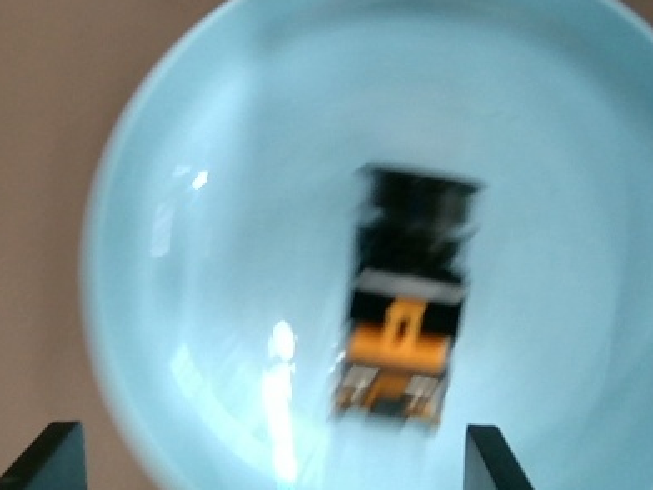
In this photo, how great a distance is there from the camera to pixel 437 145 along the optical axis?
0.617ft

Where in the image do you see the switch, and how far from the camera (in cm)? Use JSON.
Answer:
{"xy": [410, 294], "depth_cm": 16.9}

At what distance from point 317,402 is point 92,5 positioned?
14.0 centimetres

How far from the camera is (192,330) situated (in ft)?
0.647

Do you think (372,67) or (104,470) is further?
(104,470)

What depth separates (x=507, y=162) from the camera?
0.617ft

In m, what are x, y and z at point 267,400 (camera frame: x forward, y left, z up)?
(0.200, 0.018, -0.048)

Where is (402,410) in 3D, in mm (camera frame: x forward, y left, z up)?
(175, -20, -44)

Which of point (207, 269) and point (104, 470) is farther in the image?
point (104, 470)

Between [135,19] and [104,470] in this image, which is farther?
[104,470]

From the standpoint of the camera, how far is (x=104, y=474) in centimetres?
21.5

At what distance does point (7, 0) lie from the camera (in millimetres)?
194

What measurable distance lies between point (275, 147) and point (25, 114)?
81 mm

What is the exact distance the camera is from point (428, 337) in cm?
16.9

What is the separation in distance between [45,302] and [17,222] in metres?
0.027

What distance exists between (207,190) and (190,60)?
3.8 centimetres

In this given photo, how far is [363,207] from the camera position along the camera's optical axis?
0.613 feet

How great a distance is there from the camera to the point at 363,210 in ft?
0.610
